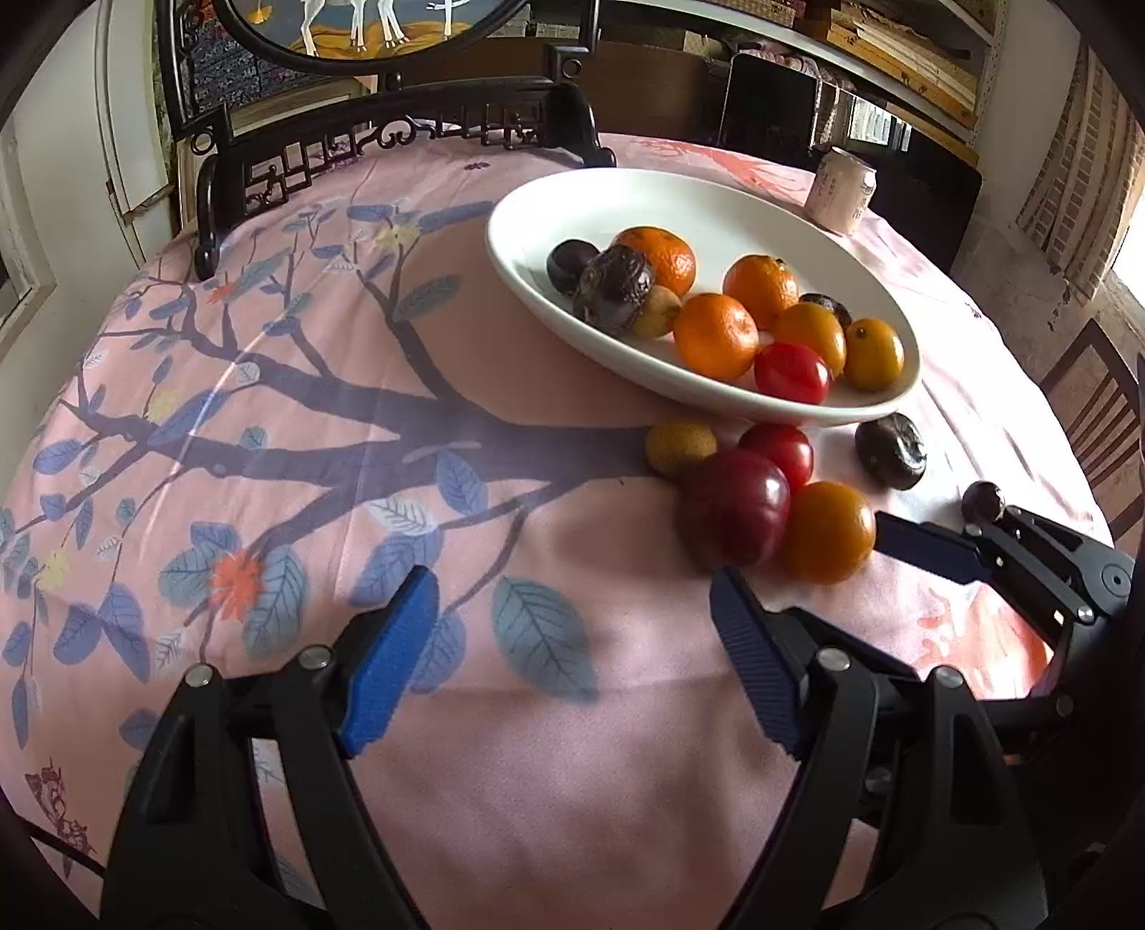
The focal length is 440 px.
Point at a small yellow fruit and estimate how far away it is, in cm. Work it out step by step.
Pixel: (678, 448)
Endpoints: (647, 465), (704, 424)
Apparent size = sqrt((704 - 647)**2 + (465 - 424)**2) = 70 px
Physical size ~ 2.5 cm
Depth = focal length * physical size / apparent size = 440 * 2.5 / 70 = 15.7 cm
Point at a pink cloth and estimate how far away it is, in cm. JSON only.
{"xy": [502, 787], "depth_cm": 9.7}
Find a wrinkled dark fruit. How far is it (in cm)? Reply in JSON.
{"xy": [892, 453], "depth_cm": 16.0}
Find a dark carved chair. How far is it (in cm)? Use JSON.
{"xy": [401, 135], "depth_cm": 31.0}
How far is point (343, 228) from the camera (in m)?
0.261
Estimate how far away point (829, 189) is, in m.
0.337
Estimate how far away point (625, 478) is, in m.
0.162
